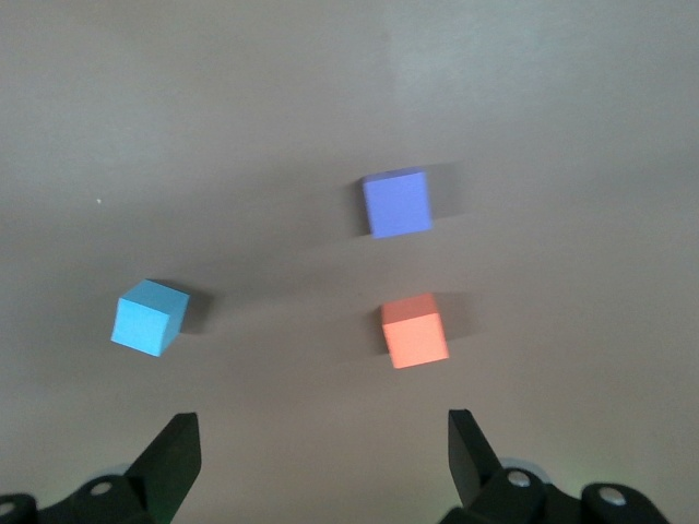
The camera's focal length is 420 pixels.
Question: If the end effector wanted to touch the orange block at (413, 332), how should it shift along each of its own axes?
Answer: right 8.3 cm, then down 5.5 cm, then forward 31.1 cm

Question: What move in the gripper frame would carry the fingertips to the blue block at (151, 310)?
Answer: left 21.9 cm, then down 3.2 cm, then forward 32.4 cm

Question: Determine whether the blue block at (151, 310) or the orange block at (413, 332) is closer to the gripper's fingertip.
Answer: the orange block

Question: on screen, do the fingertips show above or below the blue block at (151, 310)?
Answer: below

